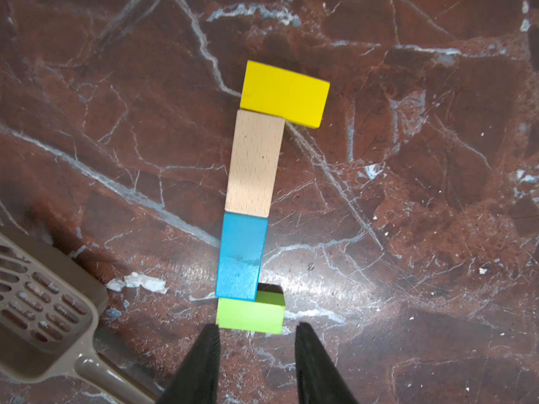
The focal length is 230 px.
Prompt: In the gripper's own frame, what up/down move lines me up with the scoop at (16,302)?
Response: Down by 5.5 cm

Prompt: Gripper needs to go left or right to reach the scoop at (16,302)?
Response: Left

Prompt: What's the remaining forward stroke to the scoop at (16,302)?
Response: 6.4 cm

